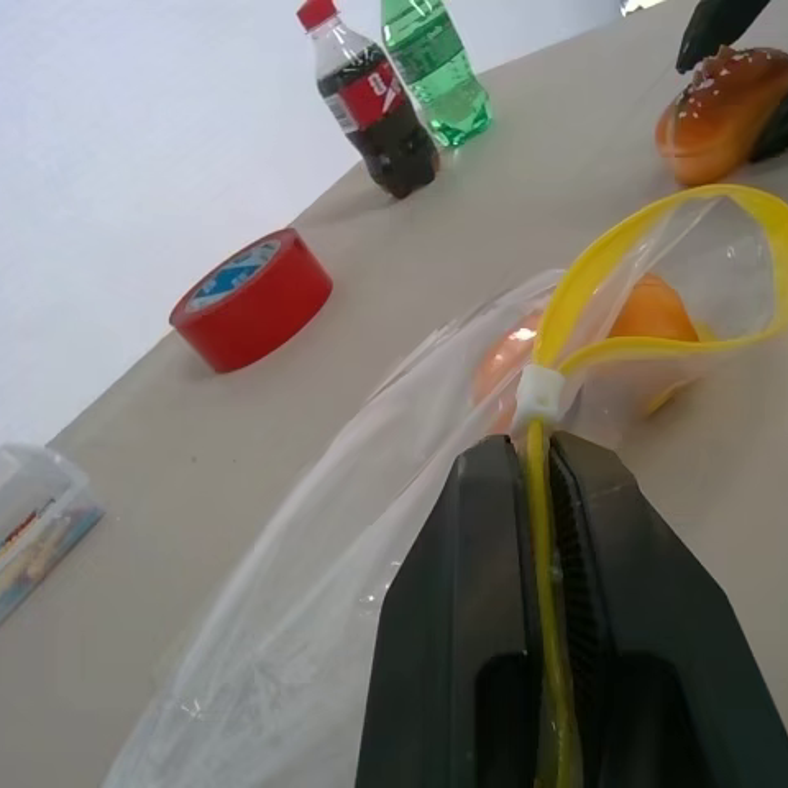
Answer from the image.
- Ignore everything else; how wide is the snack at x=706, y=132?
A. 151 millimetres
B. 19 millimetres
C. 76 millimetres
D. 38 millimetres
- D
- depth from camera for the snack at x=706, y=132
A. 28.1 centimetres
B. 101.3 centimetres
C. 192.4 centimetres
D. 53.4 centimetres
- A
